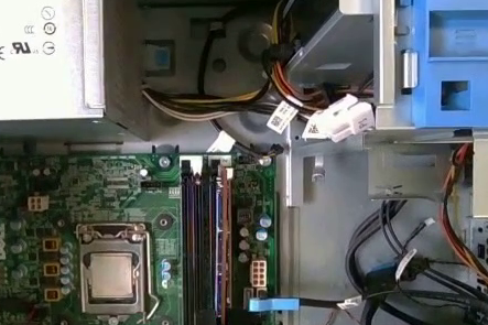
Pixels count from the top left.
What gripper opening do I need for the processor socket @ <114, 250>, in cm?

about 4.9cm

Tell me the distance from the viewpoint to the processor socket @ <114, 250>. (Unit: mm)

about 315mm

